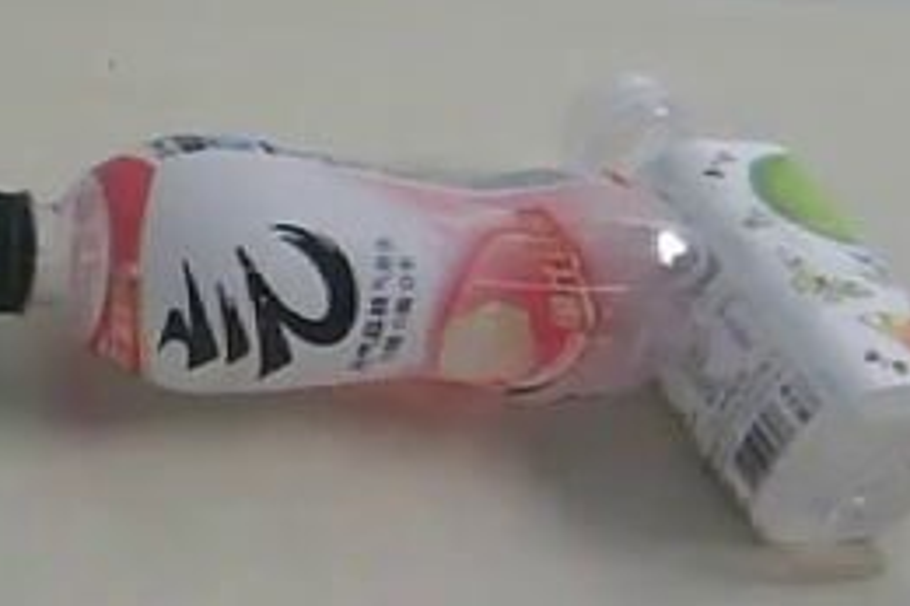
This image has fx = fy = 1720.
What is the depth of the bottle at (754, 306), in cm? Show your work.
True span ≈ 7.1 cm
Opposite edges: (659, 380), (855, 228)
Span in pixels = √((855 - 659)² + (380 - 228)²) = 248 px
Distance = focal length · true span / span in pixels = 1720 · 7.1 / 248 = 49.2 cm
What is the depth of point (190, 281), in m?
0.425
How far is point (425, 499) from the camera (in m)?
0.471
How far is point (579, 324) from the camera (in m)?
0.468
